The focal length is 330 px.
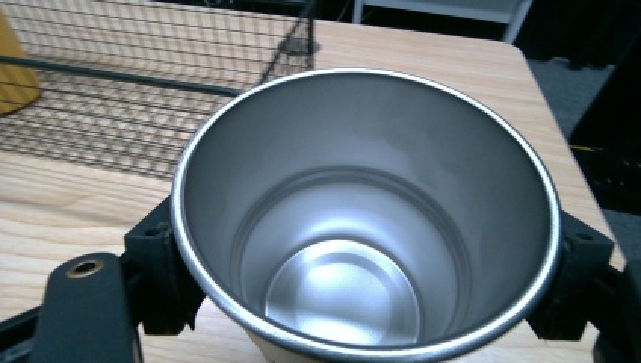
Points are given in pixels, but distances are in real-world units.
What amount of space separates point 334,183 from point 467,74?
0.286 metres

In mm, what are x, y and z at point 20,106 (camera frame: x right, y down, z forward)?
(-244, -61, 266)

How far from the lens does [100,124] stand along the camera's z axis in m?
0.255

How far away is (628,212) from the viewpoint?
1.052 m

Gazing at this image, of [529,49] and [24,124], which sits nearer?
[24,124]

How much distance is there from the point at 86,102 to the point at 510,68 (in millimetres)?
410

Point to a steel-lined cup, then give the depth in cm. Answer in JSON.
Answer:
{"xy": [363, 227], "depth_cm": 12.3}

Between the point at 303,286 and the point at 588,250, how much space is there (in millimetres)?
82

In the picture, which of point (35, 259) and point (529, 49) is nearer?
point (35, 259)

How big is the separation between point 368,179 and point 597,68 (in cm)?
223.8

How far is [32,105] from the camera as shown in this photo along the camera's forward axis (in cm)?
27.2

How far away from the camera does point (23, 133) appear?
0.247 metres

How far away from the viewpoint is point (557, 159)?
0.812 feet

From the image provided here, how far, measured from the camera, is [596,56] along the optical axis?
1.691 m

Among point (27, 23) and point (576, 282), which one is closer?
point (576, 282)

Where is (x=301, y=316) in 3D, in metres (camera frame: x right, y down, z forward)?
(-0.006, 0.044, 0.107)

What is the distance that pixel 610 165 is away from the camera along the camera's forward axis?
1115 millimetres

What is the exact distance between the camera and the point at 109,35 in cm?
37.2
